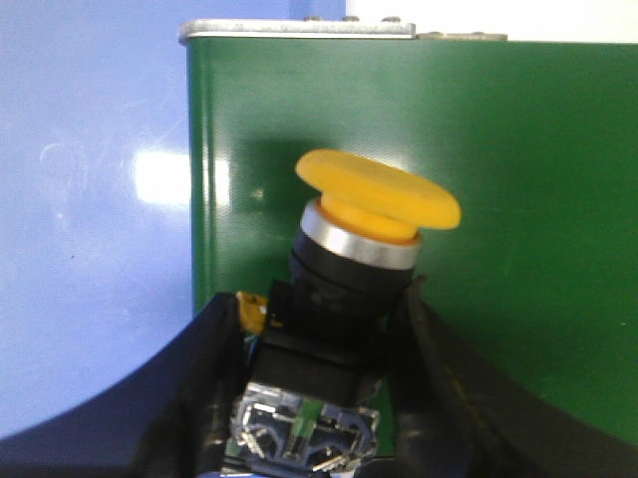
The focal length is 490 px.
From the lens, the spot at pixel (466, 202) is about 173 millimeters away.
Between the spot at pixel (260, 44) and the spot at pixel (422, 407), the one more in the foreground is the spot at pixel (422, 407).
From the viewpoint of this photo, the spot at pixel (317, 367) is 111 millimeters away.
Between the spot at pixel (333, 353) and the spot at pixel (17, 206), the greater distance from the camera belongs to the spot at pixel (17, 206).
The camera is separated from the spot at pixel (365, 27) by 165 millimeters.
